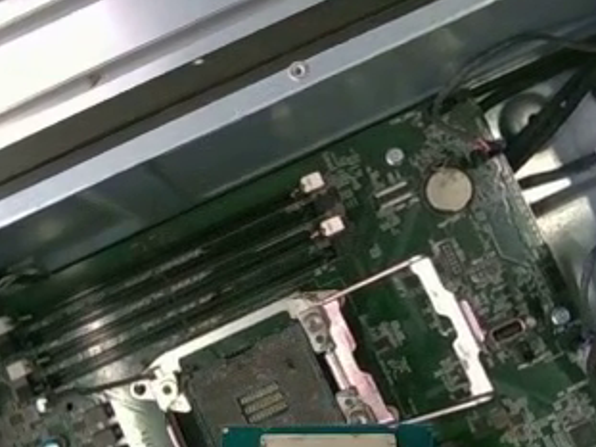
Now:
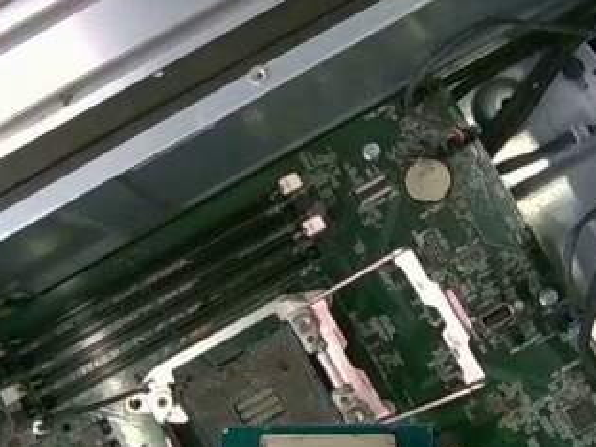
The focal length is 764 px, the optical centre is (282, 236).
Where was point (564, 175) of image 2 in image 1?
[585, 195]
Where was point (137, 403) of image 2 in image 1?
[141, 389]
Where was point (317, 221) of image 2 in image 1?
[335, 222]
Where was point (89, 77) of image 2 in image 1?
[118, 61]
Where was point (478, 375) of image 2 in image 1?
[485, 387]
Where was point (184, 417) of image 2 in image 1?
[188, 406]
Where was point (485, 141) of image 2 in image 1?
[510, 155]
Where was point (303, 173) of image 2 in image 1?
[325, 173]
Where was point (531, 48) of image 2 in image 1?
[562, 66]
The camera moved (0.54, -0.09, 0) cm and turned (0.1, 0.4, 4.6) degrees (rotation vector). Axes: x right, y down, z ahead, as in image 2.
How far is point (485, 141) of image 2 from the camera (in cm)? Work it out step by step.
Same point in image 1: (510, 155)
Lens distortion: small
With the camera's turn undone = (510, 155) rotated by (-0.1, -0.4, -4.6) degrees = (497, 139)
Disparity in x = 497 - 485 = 12 px
Pixels from centre = 497 - 282 = 215 px
Depth = (focal length * move right - pixels from centre * move ahead) / disparity = (764 * 0.54 - 215 * 0) / 12 = (412.56 - 0) / 12 = 412.56 / 12 = 34.4 cm
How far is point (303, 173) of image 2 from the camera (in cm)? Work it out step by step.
Same point in image 1: (325, 173)
Lens distortion: small
With the camera's turn undone = (325, 173) rotated by (-0.1, -0.4, -4.6) degrees = (315, 171)
Disparity in x = 315 - 303 = 12 px
Pixels from centre = 315 - 282 = 33 px
Depth = (focal length * move right - pixels from centre * move ahead) / disparity = (764 * 0.54 - 33 * 0) / 12 = (412.56 - 0) / 12 = 412.56 / 12 = 34.4 cm
